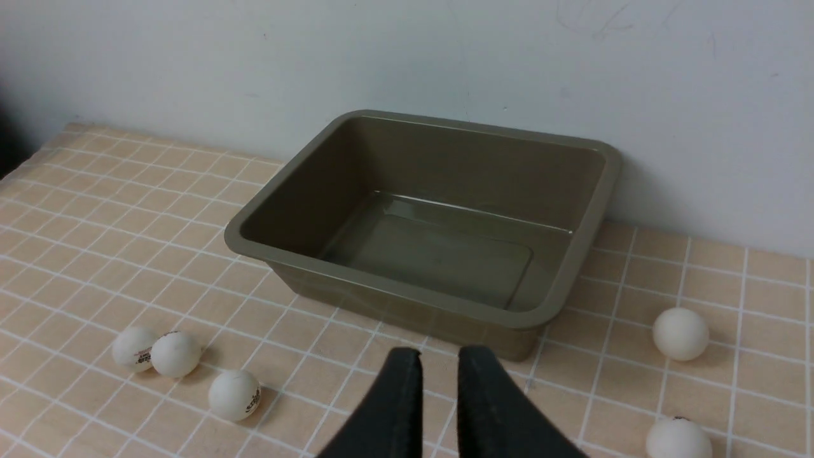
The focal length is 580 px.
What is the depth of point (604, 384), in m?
0.452
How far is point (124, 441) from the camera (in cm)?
47.4
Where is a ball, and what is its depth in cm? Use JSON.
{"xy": [679, 326], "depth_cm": 43.8}
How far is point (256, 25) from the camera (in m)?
0.615
